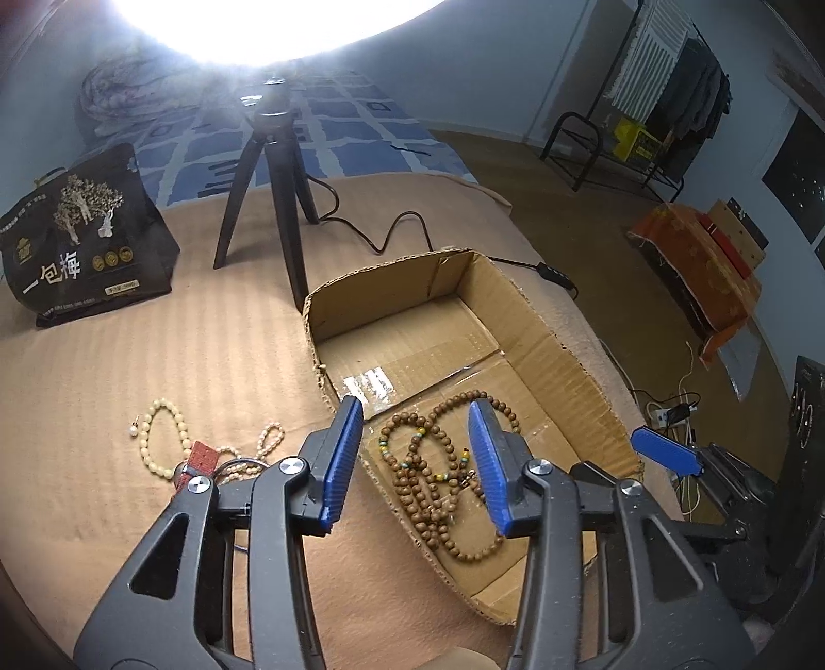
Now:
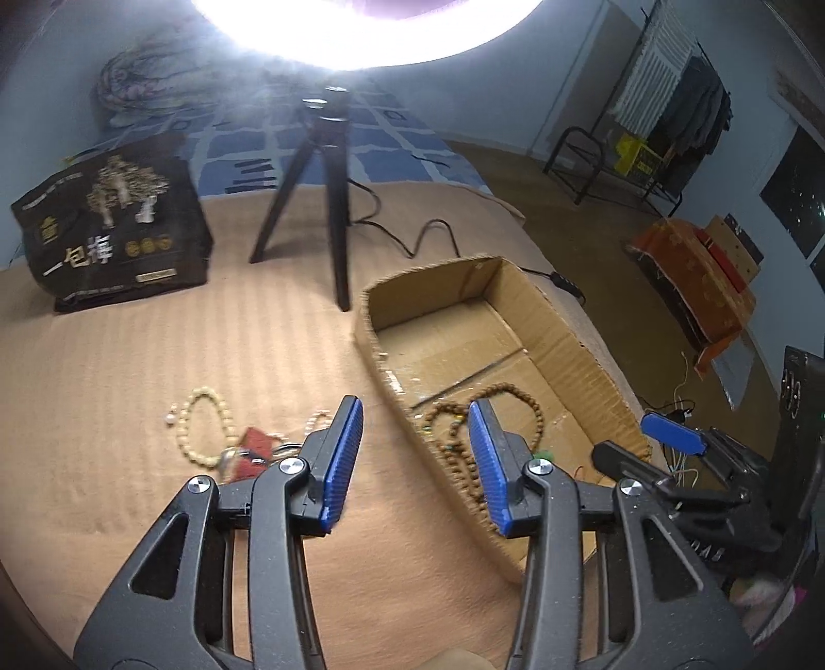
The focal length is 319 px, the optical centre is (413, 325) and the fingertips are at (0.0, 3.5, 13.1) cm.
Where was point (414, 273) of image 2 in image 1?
[365, 273]
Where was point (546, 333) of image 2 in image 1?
[524, 333]
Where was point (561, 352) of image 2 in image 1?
[541, 355]
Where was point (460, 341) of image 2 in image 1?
[426, 345]
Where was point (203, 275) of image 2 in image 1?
[167, 284]
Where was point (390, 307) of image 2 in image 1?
[345, 311]
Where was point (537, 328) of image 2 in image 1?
[513, 328]
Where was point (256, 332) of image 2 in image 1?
[214, 341]
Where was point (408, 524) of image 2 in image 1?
[361, 544]
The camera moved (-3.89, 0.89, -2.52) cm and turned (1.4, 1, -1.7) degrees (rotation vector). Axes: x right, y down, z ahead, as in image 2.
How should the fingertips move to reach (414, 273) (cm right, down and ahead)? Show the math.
In image 1: (365, 273)
Lens distortion: small
Corrected for the turn = (365, 273) rotated by (-1.4, -1, 1.7) degrees = (361, 279)
Disparity in x = 361 − 414 = -53 px
Pixels from centre = 361 − 413 = -52 px
Depth = (focal length × move right − pixels from centre × move ahead) / disparity = (319 × (-3.89) − (-52) × (-2.52)) / (-53) = (-1240.91 − 131.04) / (-53) = -1371.95 / (-53) = 25.9 cm
Right of the camera = (x − centre x) × depth / focal length = (414 − 413) × 25.9 / 319 = 0.1 cm
Down from the camera = (y − centre y) × depth / focal length = (273 − 325) × 25.9 / 319 = -4.2 cm
Offset = (right, down, depth) − fingertips = (0.1, -4.2, 25.9) − (0.0, 3.5, 13.1) = (0.1, -7.7, 12.8) cm
Is that point where the fingertips would close? no
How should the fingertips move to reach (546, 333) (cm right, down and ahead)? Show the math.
In image 1: (524, 333)
Lens distortion: too large to triangulate
Depth ≈ 29.5 cm
Right of the camera ≈ 13.2 cm
Down from the camera ≈ 0.8 cm
Offset = (right, down, depth) − fingertips = (13.2, 0.8, 29.5) − (0.0, 3.5, 13.1) = (13.2, -2.7, 16.4) cm
Is that point where the fingertips would close? no
